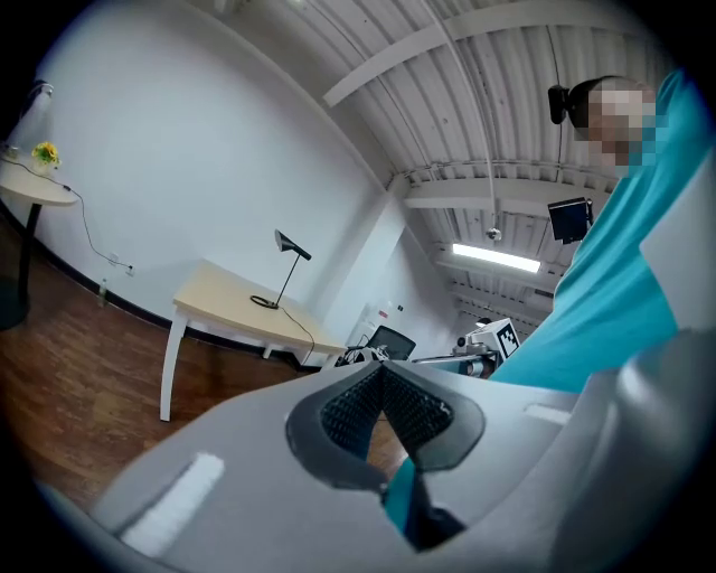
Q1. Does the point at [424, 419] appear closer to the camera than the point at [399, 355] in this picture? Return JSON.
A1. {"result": true}

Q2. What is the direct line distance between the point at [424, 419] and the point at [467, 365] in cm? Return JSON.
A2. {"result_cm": 24.5}

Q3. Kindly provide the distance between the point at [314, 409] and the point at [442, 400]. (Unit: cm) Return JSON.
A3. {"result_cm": 5.0}

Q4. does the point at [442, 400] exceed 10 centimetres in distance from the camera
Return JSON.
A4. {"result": false}

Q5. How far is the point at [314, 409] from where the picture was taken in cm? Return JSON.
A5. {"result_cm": 5.6}

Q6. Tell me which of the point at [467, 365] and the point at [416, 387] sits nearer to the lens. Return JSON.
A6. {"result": "point at [416, 387]"}

